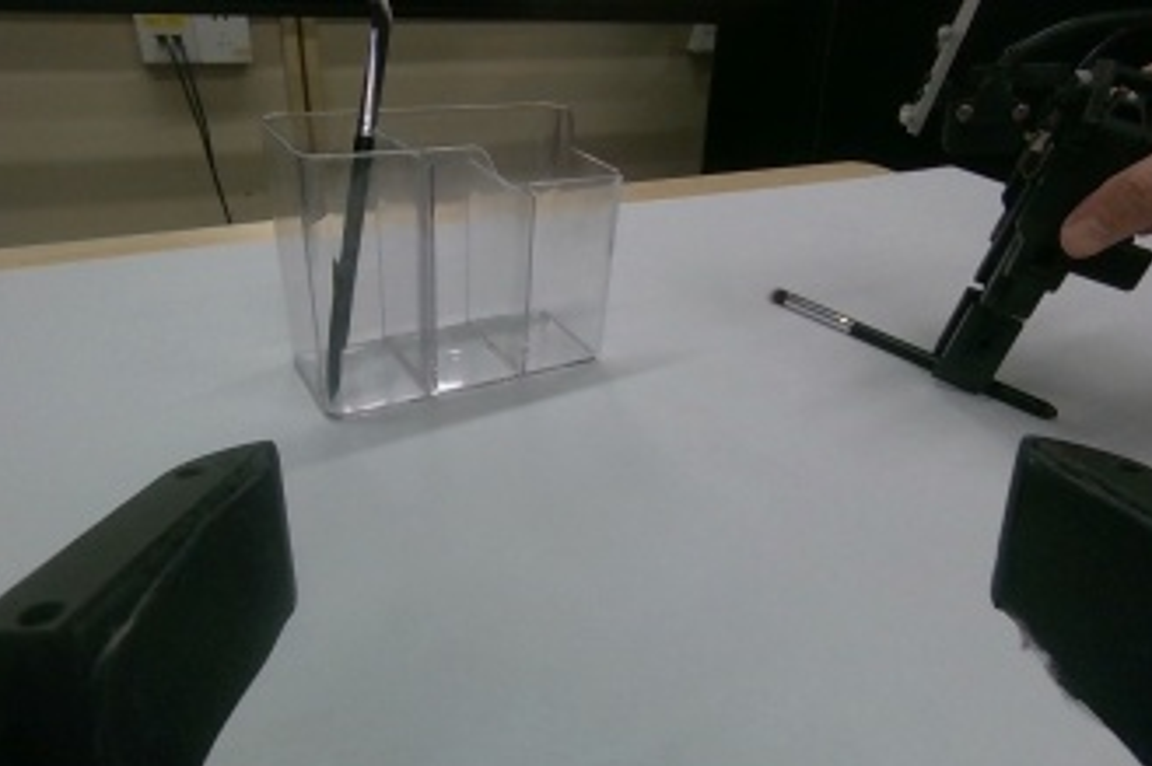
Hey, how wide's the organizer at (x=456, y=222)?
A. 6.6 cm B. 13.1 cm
B. 13.1 cm

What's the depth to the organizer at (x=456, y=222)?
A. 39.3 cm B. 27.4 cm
B. 27.4 cm

